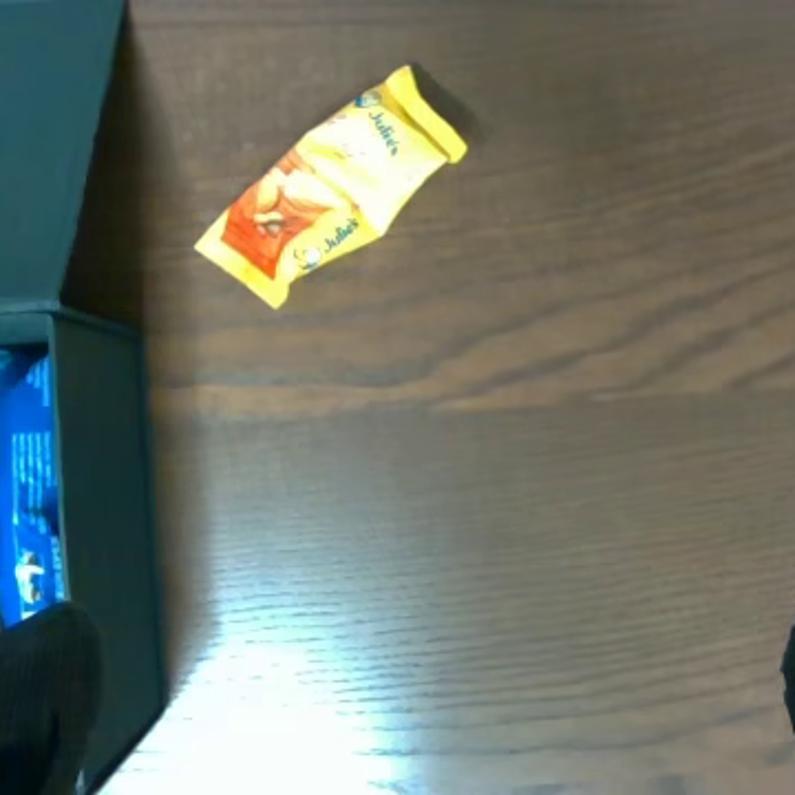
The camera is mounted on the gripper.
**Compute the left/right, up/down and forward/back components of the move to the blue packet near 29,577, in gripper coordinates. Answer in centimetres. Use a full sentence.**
You'd move 16.6 centimetres to the left, 11.8 centimetres down and 16.1 centimetres forward.

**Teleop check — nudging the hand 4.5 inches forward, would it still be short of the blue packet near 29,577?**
Yes.

